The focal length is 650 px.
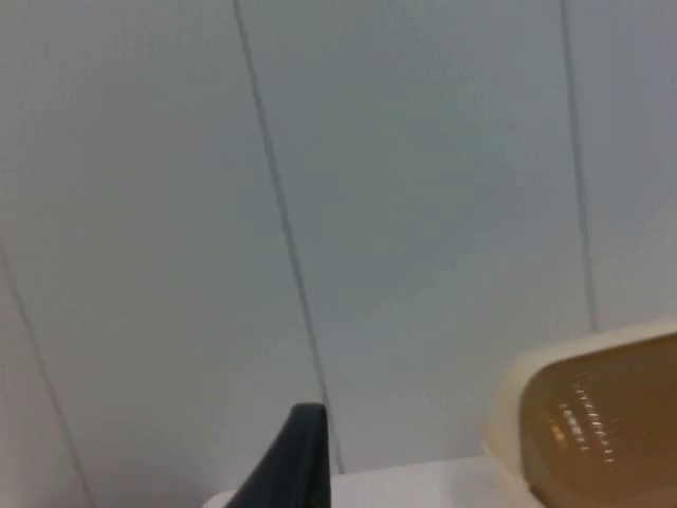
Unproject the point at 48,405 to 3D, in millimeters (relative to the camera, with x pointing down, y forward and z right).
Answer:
(204, 951, -427)

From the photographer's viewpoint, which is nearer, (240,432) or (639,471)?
(639,471)

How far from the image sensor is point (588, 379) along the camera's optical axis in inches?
27.05

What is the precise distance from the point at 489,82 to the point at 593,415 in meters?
0.411

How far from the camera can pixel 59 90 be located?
815 mm

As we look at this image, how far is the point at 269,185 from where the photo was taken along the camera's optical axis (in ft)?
2.796

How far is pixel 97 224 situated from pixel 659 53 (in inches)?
29.17

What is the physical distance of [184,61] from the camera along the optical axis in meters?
0.805

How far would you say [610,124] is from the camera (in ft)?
2.692

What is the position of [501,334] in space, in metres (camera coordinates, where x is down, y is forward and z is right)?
(0.097, 0.915, 0.224)

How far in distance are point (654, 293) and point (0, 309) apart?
895 mm

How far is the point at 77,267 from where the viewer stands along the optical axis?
2.908 ft

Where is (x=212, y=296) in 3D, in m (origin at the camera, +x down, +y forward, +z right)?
(0.043, 0.902, -0.181)

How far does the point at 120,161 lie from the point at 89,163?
0.040m

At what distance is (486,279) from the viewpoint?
0.890 m

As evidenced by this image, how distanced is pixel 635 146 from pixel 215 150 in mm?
535

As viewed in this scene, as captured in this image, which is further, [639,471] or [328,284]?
[328,284]

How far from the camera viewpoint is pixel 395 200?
33.72 inches

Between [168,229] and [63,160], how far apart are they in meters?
0.155

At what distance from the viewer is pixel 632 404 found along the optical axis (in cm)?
68.4
